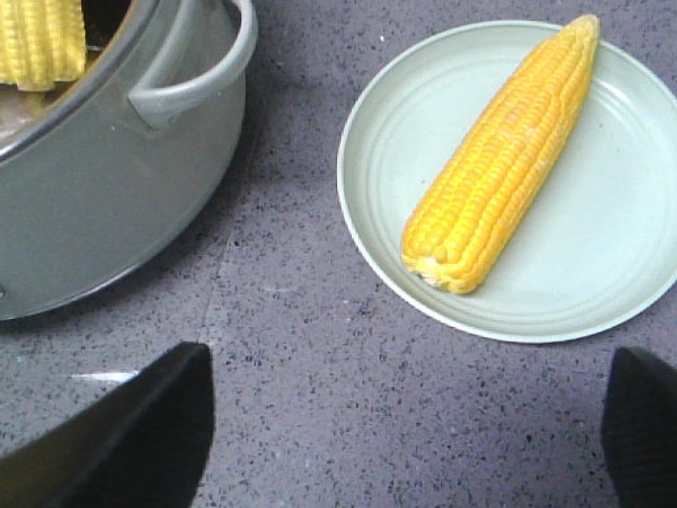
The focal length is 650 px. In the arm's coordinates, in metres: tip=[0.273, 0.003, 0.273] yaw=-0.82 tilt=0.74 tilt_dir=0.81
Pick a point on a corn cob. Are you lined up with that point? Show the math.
Corn cob: at (458, 231)
Spot straight below the gripper: (427, 449)
Gap right in the picture ≈ 0.015 m
Gap up in the picture ≈ 0.095 m
Picture right, in the arm's axes = (cos(yaw), sin(yaw)) = (cos(-0.82), sin(-0.82)) = (0.682, -0.731)
Picture up, in the arm's axes = (-sin(yaw), cos(yaw)) = (0.731, 0.682)
Move = gap right × picture right + gap up × picture up = 0.015 × (0.682, -0.731) + 0.095 × (0.731, 0.682) = (0.080, 0.054) m
Target = tip + move = (0.273, 0.003) + (0.080, 0.054) = (0.353, 0.057) m
Distance to move = √(0.080² + 0.054²) = 0.097 m
Lined up (within 0.02 m)? 0.097 ≥ 0.02, so no
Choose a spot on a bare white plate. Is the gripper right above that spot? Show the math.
Bare white plate: at (609, 234)
Spot straight below the gripper: (427, 449)
Gap right in the picture ≈ 0.097 m
Gap up in the picture ≈ 0.110 m
Picture right, in the arm's axes = (cos(yaw), sin(yaw)) = (cos(-0.82), sin(-0.82)) = (0.682, -0.731)
Picture up, in the arm's axes = (-sin(yaw), cos(yaw)) = (0.731, 0.682)
Move = gap right × picture right + gap up × picture up = 0.097 × (0.682, -0.731) + 0.110 × (0.731, 0.682) = (0.147, 0.004) m
Target = tip + move = (0.273, 0.003) + (0.147, 0.004) = (0.420, 0.007) m
Distance to move = √(0.147² + 0.004²) = 0.147 m
Lined up (within 0.02 m)? 0.147 ≥ 0.02, so no
